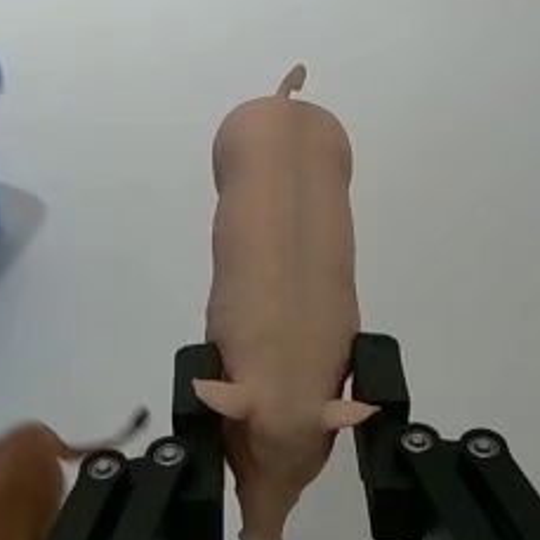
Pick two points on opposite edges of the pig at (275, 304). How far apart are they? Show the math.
Actual size ~ 7.6 cm
Edges: (255, 99), (295, 503)
Apparent size = sqrt((295 - 255)**2 + (503 - 99)**2) = 406 px
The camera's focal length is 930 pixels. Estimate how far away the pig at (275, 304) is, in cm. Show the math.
Distance from the camera = focal length * actual size / apparent size = 930 * 7.6 / 406 = 17.4 cm
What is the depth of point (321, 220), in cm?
17.6
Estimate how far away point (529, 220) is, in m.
0.366
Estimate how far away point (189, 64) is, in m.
0.446
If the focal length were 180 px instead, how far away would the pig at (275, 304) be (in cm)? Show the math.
Distance from the camera = focal length * actual size / apparent size = 180 * 7.6 / 406 = 3.4 cm
